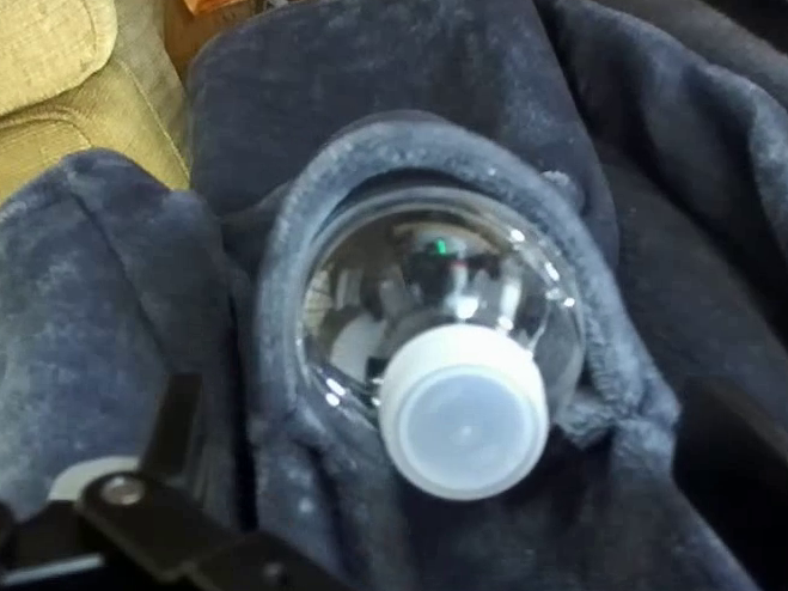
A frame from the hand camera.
**Question:** the white cap, width
In millimeters, please.
**Answer:** 28mm.

**Question:** At what distance from the camera does the white cap appear? In millimeters, please.
**Answer:** 143mm.

